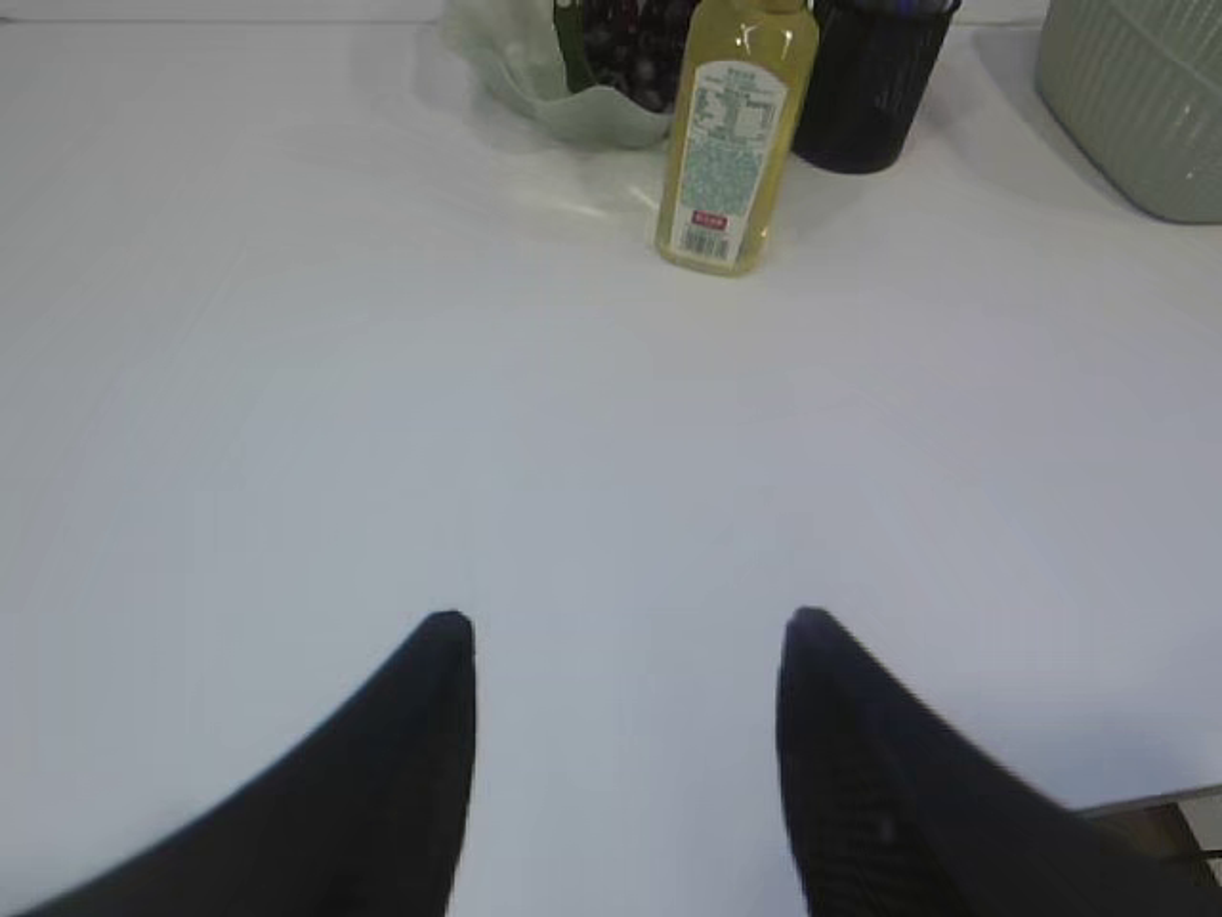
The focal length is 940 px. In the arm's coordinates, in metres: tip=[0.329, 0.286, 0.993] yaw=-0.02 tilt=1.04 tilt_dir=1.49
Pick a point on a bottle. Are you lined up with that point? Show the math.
Bottle: at (737, 130)
Going straight down, the gripper lands: below the image
Error right in the image ≈ 0.072 m
Error up in the image ≈ 0.345 m
Image right, in the arm's axes = (cos(yaw), sin(yaw)) = (cos(-0.02), sin(-0.02)) = (1.000, -0.020)
Image up, in the arm's axes = (-sin(yaw), cos(yaw)) = (0.020, 1.000)
Move = error right × image right + error up × image up = 0.072 × (1.000, -0.020) + 0.345 × (0.020, 1.000) = (0.079, 0.344) m
Target = tip + move = (0.329, 0.286) + (0.079, 0.344) = (0.408, 0.630) m
Distance to move = √(0.079² + 0.344²) = 0.353 m
Lined up (within 0.02 m)? 0.353 ≥ 0.02, so no
